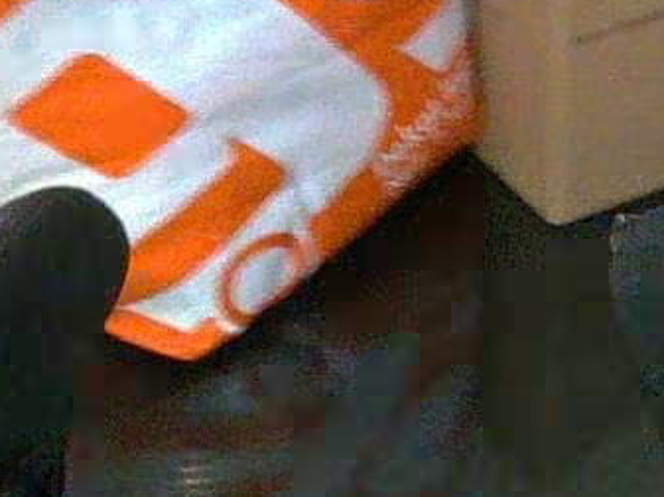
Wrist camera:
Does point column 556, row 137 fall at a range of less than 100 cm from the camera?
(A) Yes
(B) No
(A) Yes
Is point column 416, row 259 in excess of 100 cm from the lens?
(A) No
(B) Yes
(A) No
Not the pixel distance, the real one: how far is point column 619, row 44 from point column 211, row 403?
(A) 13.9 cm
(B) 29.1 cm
(B) 29.1 cm
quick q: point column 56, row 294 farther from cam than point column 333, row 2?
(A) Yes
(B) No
(B) No
